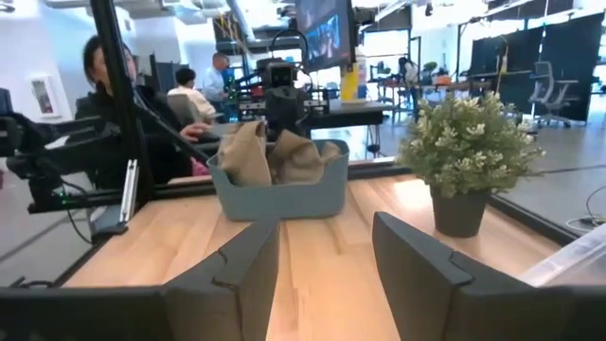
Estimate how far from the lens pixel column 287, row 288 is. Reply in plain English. 39.4 centimeters.
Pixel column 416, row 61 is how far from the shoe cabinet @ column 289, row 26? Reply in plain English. The camera can't see the shoe cabinet from here.
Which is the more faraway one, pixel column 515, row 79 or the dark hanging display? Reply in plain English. The more distant is pixel column 515, row 79.
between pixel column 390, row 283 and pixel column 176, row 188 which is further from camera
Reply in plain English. Pixel column 176, row 188 sits farther back.
